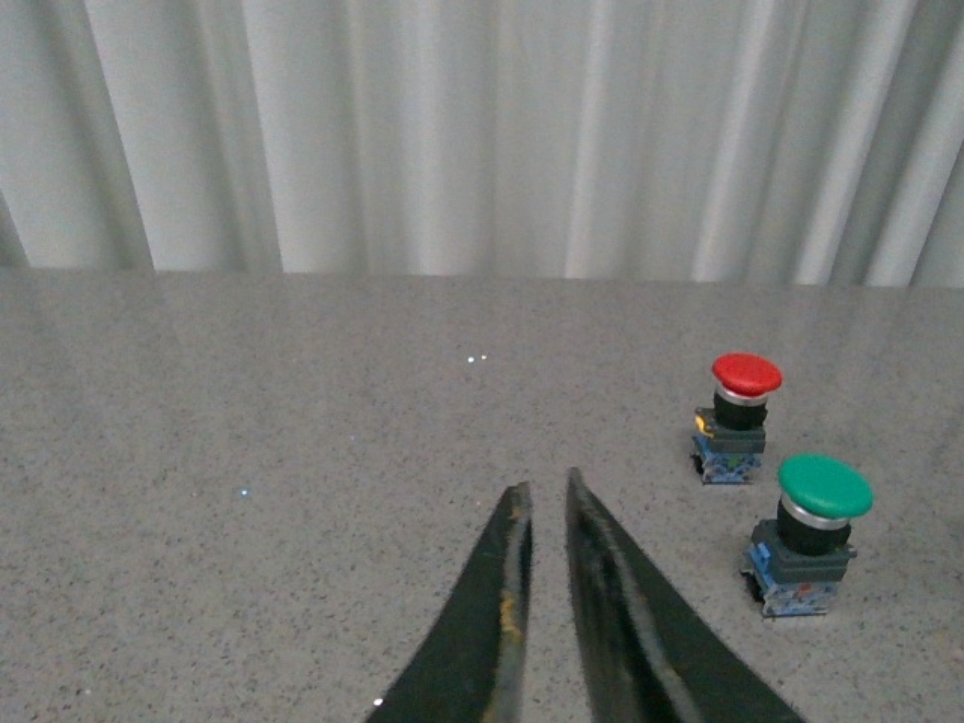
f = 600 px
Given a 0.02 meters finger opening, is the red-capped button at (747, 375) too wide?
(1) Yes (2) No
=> 1
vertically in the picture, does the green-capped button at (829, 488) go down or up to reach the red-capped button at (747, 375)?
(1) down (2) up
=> 2
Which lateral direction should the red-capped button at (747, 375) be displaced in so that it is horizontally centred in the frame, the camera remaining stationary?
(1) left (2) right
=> 1
